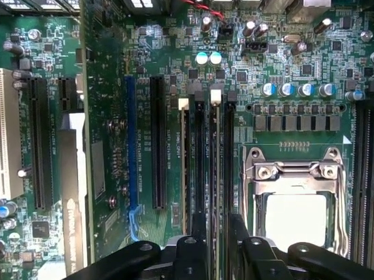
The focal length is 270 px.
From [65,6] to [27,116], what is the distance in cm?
8.0

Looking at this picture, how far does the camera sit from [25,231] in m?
0.196

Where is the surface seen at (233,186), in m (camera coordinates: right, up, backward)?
(0.033, -0.033, -0.189)

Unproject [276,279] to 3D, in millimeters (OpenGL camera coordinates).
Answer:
(26, -41, -77)

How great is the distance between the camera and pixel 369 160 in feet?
0.610

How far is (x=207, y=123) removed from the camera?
184 millimetres

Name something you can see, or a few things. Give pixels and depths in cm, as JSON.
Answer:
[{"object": "CPU socket", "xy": [294, 207], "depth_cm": 18.4}, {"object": "white latch", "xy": [216, 98], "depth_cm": 16.8}]

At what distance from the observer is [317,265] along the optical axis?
0.090 m

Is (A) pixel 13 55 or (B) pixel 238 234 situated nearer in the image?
(B) pixel 238 234

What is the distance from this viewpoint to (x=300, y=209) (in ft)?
0.603

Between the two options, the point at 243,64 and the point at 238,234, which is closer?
the point at 238,234

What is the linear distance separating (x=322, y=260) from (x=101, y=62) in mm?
127

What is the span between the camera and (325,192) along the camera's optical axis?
185mm

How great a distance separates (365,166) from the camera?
0.611ft

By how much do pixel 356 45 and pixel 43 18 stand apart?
0.217m

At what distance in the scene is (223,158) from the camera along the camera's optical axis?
18.7cm

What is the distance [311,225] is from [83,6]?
19.0 cm

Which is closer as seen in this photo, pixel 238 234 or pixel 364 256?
pixel 238 234
